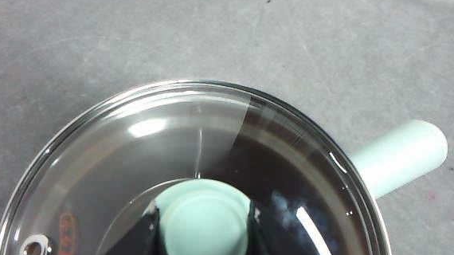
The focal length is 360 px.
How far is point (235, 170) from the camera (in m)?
0.18
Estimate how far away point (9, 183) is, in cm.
30.0
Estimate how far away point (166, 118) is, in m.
0.18
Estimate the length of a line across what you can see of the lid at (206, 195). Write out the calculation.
Physical span ≈ 15.5 cm
Opposite edges: (10, 200), (366, 192)
Span in pixels = √((366 − 10)² + (200 − 192)²) = 356 px
